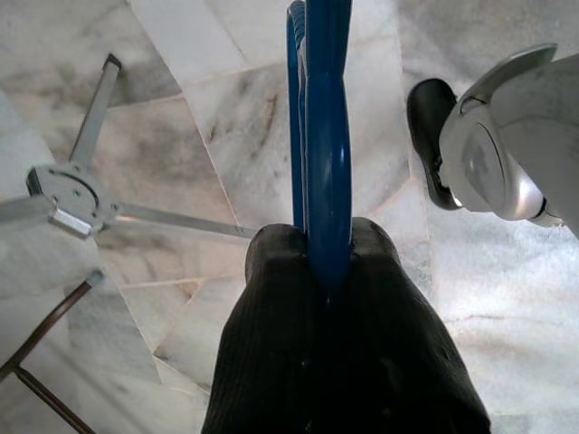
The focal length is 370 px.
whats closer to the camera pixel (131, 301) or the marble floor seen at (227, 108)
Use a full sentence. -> Of pixel (131, 301) and the marble floor seen at (227, 108), nearest the camera position is the marble floor seen at (227, 108).
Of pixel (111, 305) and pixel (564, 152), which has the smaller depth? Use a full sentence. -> Comparing pixel (111, 305) and pixel (564, 152), the smaller distance from the camera belongs to pixel (564, 152).
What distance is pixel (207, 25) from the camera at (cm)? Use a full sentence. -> Seen from the camera, pixel (207, 25) lies at a depth of 56.4 cm.
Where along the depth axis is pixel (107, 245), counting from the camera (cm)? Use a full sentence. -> Along the camera's viewing axis, pixel (107, 245) is 73.4 cm out.
